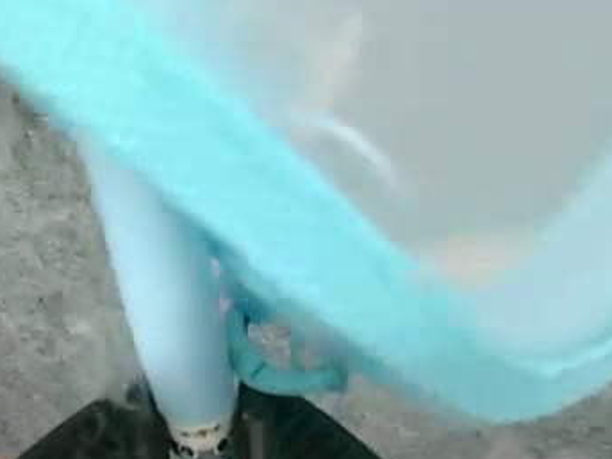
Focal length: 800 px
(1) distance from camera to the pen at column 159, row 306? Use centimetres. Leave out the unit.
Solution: 10.5
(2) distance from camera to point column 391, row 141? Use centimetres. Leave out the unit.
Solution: 17.2
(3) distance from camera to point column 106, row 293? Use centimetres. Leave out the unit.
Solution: 20.8
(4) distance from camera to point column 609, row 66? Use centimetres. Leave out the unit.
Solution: 16.6
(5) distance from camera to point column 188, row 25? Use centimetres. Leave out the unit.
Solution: 16.2
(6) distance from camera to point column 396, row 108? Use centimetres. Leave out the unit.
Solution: 16.9
